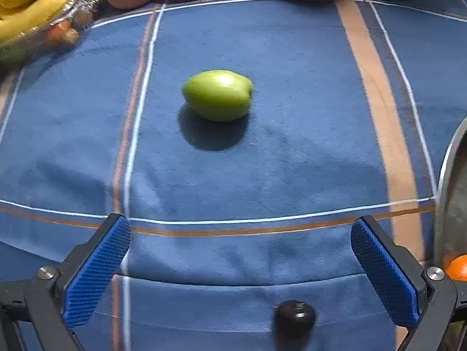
Query: If you measured straight from the cloth at column 242, row 214 to the green fruit at column 217, row 95 with a ruler, what would you get? Answer in centimeters.
Result: 8.1 centimetres
Query: Width of the green fruit at column 217, row 95 please. Answer in centimeters.
Result: 4.8 centimetres
